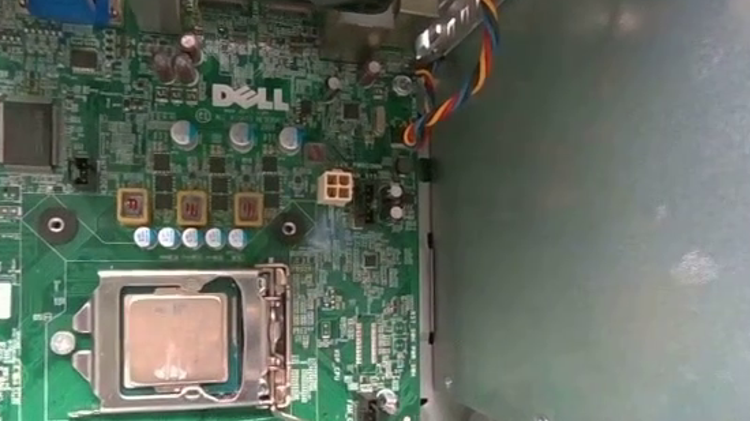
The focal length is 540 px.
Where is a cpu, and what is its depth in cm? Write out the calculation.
Location: (179, 337)
Edge pixels: (123, 340), (228, 340)
Size in the image = 228 - 123 = 105 px
True size ≈ 3.3 cm
Distance = focal length · true size / size in the image = 540 · 3.3 / 105 = 17.0 cm
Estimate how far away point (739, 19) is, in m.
0.089
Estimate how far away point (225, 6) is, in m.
0.187
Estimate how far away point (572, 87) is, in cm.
13.1
